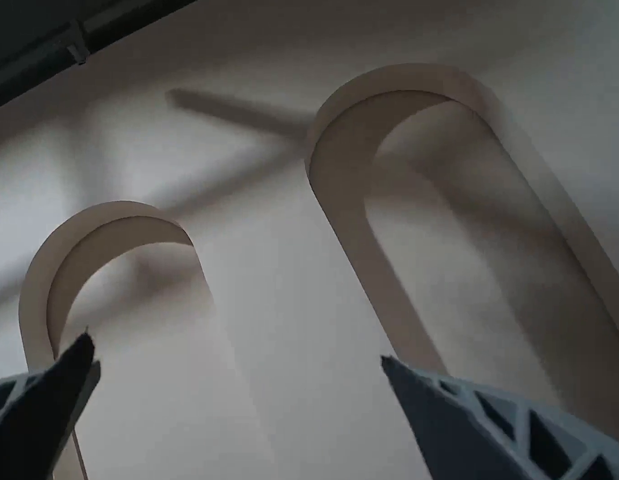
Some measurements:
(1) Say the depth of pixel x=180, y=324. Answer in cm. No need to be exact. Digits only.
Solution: 171
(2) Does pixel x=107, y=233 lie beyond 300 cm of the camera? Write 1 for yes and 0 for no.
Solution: 0
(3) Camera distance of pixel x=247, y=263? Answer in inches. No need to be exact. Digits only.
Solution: 62
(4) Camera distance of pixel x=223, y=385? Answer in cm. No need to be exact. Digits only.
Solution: 162
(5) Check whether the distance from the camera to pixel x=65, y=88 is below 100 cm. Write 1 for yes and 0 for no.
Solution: 0
